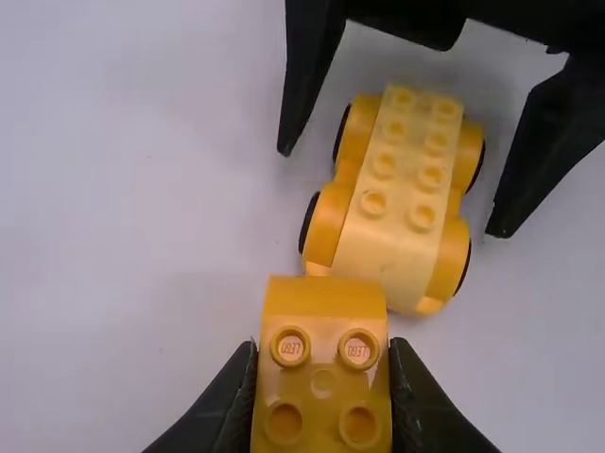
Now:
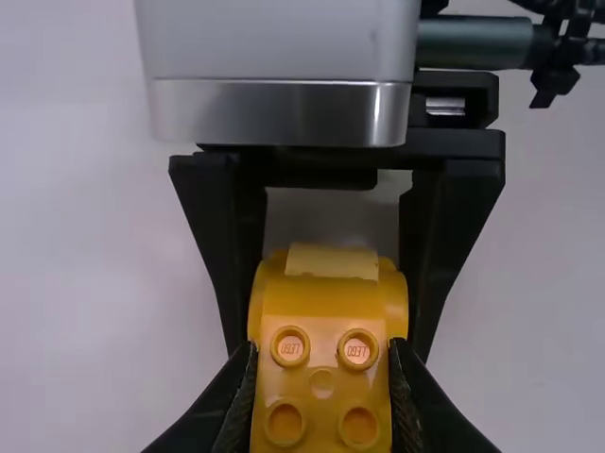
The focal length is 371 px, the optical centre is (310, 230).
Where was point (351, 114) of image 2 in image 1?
moved
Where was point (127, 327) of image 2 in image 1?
[201, 233]
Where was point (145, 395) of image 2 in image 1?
[219, 298]
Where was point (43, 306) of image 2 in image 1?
[119, 204]
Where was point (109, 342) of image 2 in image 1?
[184, 245]
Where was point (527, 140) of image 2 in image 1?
out of view
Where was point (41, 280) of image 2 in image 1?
[116, 180]
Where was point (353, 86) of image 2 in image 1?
moved
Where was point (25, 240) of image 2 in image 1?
[99, 140]
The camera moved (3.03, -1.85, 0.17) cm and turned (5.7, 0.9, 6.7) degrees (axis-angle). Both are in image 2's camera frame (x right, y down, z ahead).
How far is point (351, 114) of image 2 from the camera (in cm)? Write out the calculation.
Match in image 1: it moved, so can't triangulate
Depth ≈ 7.2 cm
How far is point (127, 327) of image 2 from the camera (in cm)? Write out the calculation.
Match in image 1: (201, 233)
Lens distortion: small
Corrected for the turn = (201, 233) rotated by (-5.7, -0.9, -6.7) degrees = (197, 283)
Parallax in x = 197 − 127 = 70 px
Pixels from centre = 197 − 310 = -113 px
Depth = (focal length × move right − pixels from centre × move ahead) ÷ parallax = (371 × 3.03 − (-113) × 0.17) ÷ 70 = (1124.13 − (-19.21)) ÷ 70 = 1143.34 ÷ 70 = 16.3 cm
